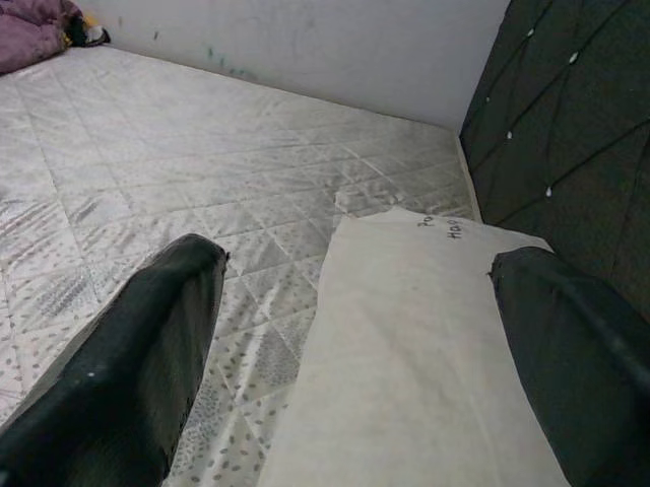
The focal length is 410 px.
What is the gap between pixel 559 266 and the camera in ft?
0.28

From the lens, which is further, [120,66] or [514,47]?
[120,66]

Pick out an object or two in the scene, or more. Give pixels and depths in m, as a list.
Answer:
- pillow (406, 336): 0.398 m

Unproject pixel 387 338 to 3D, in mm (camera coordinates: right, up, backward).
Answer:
(60, -97, -401)

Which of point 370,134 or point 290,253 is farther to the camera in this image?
point 370,134

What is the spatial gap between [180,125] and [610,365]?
1.05 meters

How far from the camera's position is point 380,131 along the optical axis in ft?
3.85

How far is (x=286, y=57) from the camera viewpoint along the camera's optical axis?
1265 mm

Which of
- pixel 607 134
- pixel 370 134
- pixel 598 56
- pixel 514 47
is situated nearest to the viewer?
pixel 607 134

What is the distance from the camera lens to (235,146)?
3.120 ft

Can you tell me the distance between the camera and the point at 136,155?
0.84 m

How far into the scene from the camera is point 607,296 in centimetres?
7.3

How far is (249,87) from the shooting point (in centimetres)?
126.6

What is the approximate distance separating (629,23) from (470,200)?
450 mm

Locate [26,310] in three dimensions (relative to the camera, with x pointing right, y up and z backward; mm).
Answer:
(-374, -90, -513)

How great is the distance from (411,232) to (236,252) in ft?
0.93

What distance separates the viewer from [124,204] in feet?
2.34

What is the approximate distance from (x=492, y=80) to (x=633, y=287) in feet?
2.60
